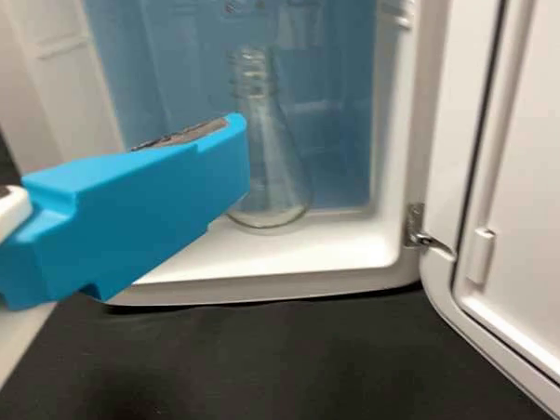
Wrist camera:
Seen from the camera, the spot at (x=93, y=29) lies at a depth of 31 centimetres.
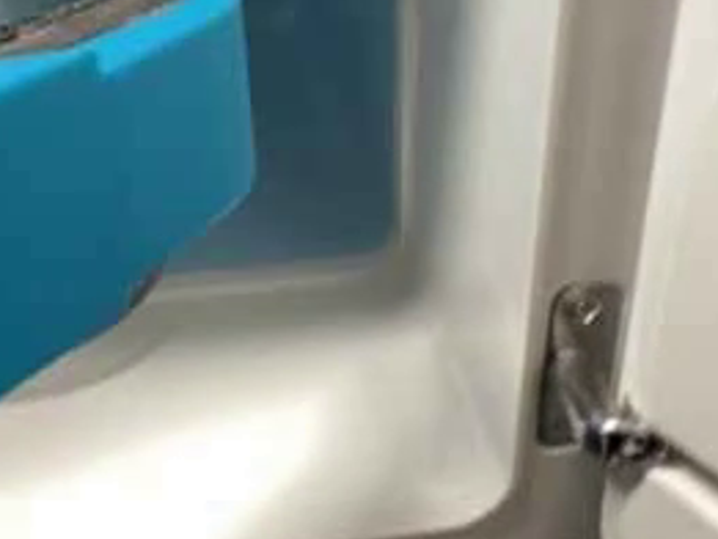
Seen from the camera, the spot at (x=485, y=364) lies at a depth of 22 centimetres.
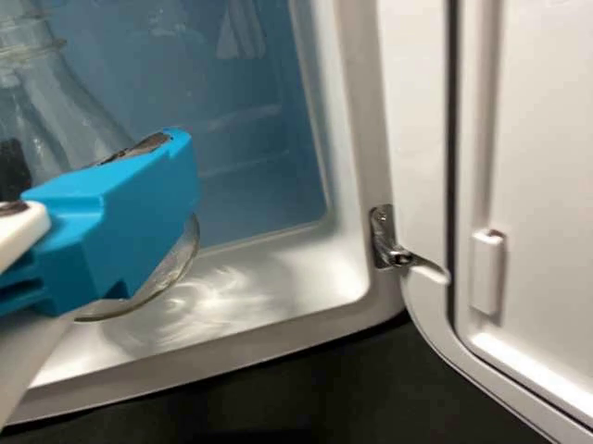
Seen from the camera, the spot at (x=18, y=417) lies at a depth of 21 centimetres.
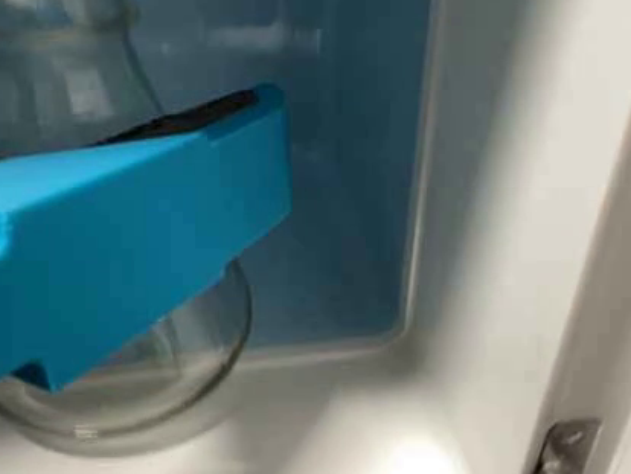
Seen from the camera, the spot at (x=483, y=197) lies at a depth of 15 centimetres.
